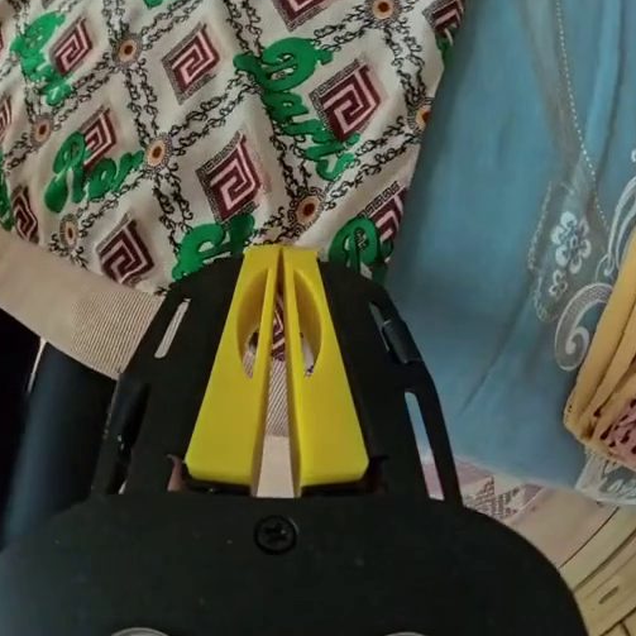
1. is the surface at (280, 195) further away than 350 mm from cam
a: No
b: Yes
a
2. What's the camera's distance to the surface at (316, 210)?
a: 266 mm
b: 174 mm
b
3. What's the camera's distance to the surface at (254, 140)?
a: 116 mm
b: 167 mm
c: 242 mm
b
4. Depth reading at the surface at (266, 47)?
a: 327 mm
b: 156 mm
c: 683 mm
b
5. Taking 80 mm as the threshold, is the surface at (60, 48) beyond it from the camera?
a: Yes
b: No
a
6. need distance the surface at (60, 48) to the surface at (181, 187)
a: 46 mm
b: 69 mm
c: 151 mm
d: 102 mm
c
7. In this picture, how far from the camera is the surface at (181, 187)?
a: 174 mm
b: 320 mm
a
